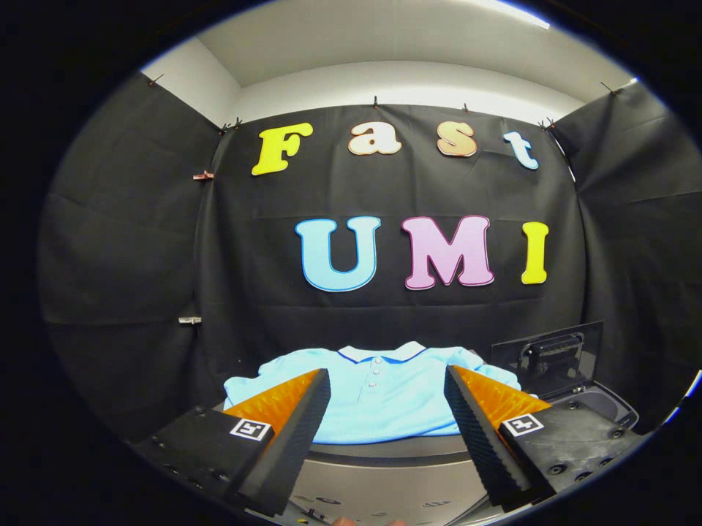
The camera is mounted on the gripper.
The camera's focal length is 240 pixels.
### Say the depth of the black cloth booth wall @ (381, 321).
90.7 cm

### How long would a straight line from the spot at pixel (463, 169) to the black cloth booth wall @ (381, 321) be?
84.9 cm

### I want to know how far the spot at pixel (348, 126) is from the camera.
98.7 cm

### Is the spot at pixel (463, 169) out past 60 cm from the camera? Write 1 for yes and 0 for no.
1

